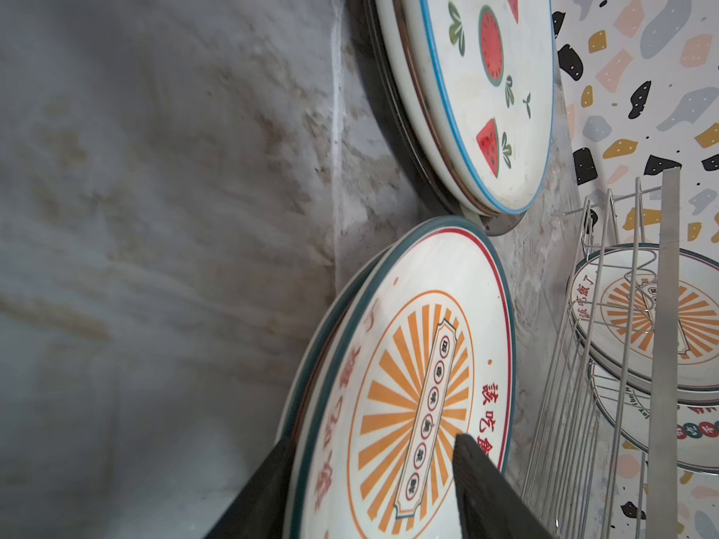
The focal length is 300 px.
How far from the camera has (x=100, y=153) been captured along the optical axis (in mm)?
87

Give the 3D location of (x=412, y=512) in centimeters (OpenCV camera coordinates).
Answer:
(2.7, 11.3, 14.4)

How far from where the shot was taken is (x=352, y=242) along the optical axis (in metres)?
0.146

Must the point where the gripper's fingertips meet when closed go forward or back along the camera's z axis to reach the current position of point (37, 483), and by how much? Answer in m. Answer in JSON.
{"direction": "back", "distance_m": 0.017}

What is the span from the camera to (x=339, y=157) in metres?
0.141

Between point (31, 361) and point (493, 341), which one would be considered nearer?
point (31, 361)

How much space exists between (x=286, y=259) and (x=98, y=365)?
0.063m

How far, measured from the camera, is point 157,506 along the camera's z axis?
9.2 centimetres

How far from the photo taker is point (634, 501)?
2.072 feet

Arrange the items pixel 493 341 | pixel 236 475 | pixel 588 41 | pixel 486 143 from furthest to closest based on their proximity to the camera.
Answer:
1. pixel 588 41
2. pixel 493 341
3. pixel 486 143
4. pixel 236 475

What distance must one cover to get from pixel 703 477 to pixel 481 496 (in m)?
0.972

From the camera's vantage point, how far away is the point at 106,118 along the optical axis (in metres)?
0.088

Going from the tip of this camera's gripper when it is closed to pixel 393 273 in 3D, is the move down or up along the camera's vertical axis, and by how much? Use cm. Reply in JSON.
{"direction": "up", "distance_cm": 5.2}

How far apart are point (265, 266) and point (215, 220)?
23mm

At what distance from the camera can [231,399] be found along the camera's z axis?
0.352 feet

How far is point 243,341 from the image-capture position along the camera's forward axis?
111 millimetres

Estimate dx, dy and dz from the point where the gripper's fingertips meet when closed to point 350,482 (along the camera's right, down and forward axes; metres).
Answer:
(-0.008, 0.023, 0.020)

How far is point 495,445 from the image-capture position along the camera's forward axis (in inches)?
7.75

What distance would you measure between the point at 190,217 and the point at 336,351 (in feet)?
0.203

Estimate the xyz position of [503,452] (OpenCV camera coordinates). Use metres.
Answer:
(0.101, 0.119, 0.200)

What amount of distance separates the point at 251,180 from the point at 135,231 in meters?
0.039

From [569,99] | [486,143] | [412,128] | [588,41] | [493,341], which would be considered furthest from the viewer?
[569,99]

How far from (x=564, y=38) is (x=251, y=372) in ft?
1.749

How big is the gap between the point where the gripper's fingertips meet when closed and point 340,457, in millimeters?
21

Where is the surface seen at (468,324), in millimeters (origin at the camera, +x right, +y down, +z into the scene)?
(66, 31, 176)

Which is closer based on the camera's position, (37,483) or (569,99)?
(37,483)

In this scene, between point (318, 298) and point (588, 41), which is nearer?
point (318, 298)
